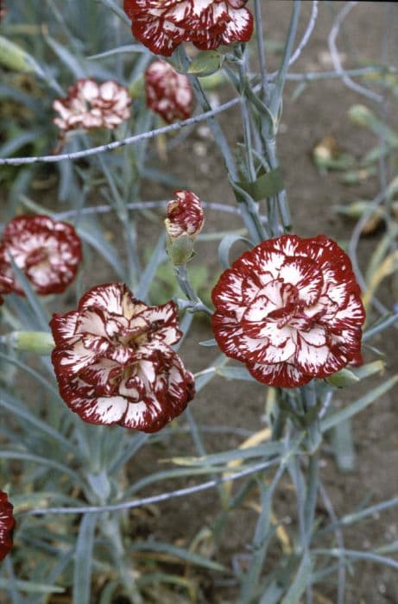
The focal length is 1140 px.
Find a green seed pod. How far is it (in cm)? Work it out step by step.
Location: (30, 342)
Opposite edges: (2, 338), (54, 344)
Span in the image = sqrt((54 - 2)^2 + (344 - 338)^2) = 52 px
Real span ≈ 2.2 cm
Distance = focal length * real span / span in the image = 1140 * 2.2 / 52 = 48.2 cm
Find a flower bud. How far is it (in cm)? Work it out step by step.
Location: (183, 225)
Opposite edges: (178, 265), (187, 191)
Span in the image = sqrt((187 - 178)^2 + (265 - 191)^2) = 75 px
Real span ≈ 2.7 cm
Distance = focal length * real span / span in the image = 1140 * 2.7 / 75 = 41.0 cm
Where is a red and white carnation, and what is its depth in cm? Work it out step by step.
Location: (290, 311)
Opposite edges: (217, 342), (356, 281)
Span in the image = sqrt((356 - 217)^2 + (342 - 281)^2) = 152 px
Real span ≈ 5.3 cm
Distance = focal length * real span / span in the image = 1140 * 5.3 / 152 = 39.8 cm
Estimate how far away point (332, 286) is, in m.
0.402
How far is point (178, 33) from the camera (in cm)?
39.5
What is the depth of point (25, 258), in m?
0.555
